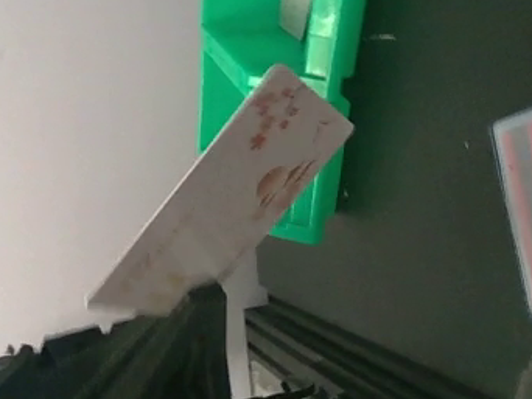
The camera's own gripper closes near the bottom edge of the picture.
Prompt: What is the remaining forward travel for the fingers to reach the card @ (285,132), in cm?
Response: Close to 9.2 centimeters.

